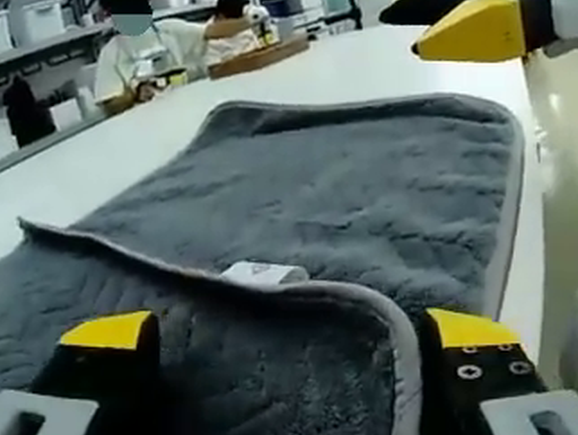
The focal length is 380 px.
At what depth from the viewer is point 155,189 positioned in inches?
12.92

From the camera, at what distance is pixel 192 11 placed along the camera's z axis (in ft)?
9.133

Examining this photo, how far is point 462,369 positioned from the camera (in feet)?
0.251

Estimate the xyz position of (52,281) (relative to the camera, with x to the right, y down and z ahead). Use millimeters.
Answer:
(-151, 48, 210)

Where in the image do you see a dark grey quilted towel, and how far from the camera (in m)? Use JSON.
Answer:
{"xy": [311, 184], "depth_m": 0.259}

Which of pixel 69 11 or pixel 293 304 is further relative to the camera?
pixel 69 11

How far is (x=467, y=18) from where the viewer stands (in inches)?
4.87

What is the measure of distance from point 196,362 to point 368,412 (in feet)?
0.221

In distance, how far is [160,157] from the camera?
445 millimetres

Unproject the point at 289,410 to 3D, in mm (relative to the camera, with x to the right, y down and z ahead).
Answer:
(1, 59, 105)

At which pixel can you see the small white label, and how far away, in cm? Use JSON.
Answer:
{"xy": [262, 274], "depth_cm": 15.1}

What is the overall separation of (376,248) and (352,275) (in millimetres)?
21

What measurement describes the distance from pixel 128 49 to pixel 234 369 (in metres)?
1.781

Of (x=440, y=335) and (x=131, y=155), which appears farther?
(x=131, y=155)

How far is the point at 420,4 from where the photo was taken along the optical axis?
175 millimetres

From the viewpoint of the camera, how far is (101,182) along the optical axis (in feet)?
1.381

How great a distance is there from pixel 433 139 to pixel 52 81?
2980 millimetres

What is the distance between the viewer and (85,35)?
6.517 ft

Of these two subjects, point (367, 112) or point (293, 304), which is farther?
point (367, 112)
